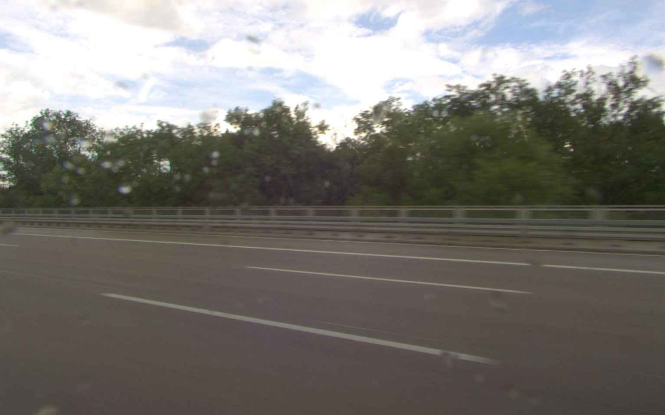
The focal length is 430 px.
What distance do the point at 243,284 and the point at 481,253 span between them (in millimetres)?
8169

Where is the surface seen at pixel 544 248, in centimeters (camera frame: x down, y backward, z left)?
(134, -1490, -720)

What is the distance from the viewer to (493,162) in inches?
1009

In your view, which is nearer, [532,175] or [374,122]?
[532,175]

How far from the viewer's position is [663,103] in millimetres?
42595

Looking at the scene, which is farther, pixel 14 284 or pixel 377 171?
pixel 377 171

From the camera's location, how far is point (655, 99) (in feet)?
139

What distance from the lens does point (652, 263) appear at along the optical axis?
11.6m

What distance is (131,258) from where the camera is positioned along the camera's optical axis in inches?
479

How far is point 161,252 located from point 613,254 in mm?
14139

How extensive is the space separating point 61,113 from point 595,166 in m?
83.6

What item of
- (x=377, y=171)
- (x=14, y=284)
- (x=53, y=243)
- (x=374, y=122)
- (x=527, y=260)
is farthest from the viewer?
(x=374, y=122)

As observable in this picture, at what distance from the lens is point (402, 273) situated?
9.60 metres

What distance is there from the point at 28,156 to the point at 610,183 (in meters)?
76.2

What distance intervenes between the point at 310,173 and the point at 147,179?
13317mm

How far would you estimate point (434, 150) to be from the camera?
2629cm

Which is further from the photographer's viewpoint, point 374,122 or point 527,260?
point 374,122

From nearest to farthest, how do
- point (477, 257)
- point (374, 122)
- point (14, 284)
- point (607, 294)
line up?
point (607, 294) < point (14, 284) < point (477, 257) < point (374, 122)

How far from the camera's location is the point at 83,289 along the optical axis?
7.65m

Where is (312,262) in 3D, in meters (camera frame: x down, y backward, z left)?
(1.42, -11.36, 0.53)

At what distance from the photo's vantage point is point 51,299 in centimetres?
676

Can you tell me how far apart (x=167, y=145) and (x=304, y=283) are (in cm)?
3203

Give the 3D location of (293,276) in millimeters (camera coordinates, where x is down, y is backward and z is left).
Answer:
(1414, -9130, 837)
